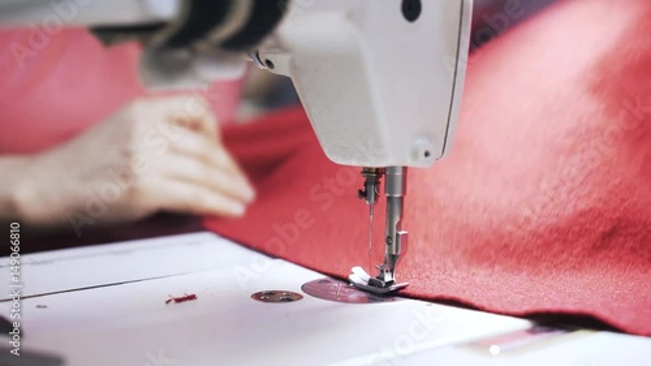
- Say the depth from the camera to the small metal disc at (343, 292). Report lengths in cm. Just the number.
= 49.7
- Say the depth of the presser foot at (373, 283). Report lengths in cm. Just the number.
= 49.6
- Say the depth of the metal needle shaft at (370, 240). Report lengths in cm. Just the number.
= 49.4
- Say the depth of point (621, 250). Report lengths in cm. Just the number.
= 53.1
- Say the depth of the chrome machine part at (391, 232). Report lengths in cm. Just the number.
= 47.6
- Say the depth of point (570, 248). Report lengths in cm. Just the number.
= 54.0
